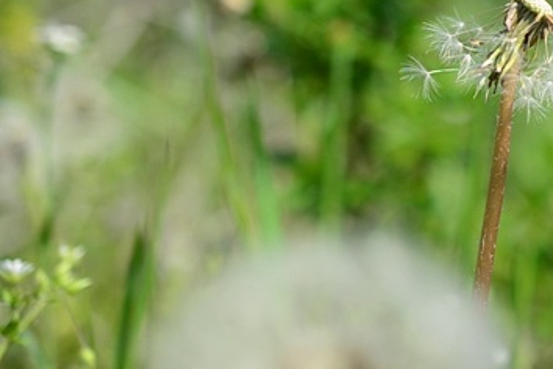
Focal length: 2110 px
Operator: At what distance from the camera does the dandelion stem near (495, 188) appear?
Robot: 36.7 cm
